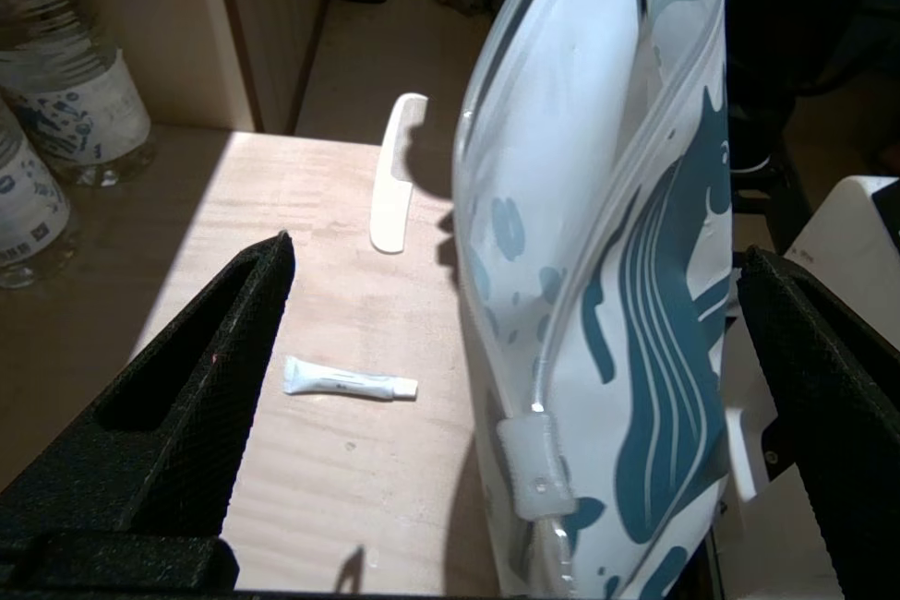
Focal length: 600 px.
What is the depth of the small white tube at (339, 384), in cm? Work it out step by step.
Physical size ≈ 7.1 cm
Opposite edges: (284, 374), (413, 399)
Apparent size = √((413 - 284)² + (399 - 374)²) = 131 px
Distance from the camera = focal length × physical size / apparent size = 600 × 7.1 / 131 = 32.5 cm
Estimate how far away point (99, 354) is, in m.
0.328
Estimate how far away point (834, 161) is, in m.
1.656
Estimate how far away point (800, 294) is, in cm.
10.5
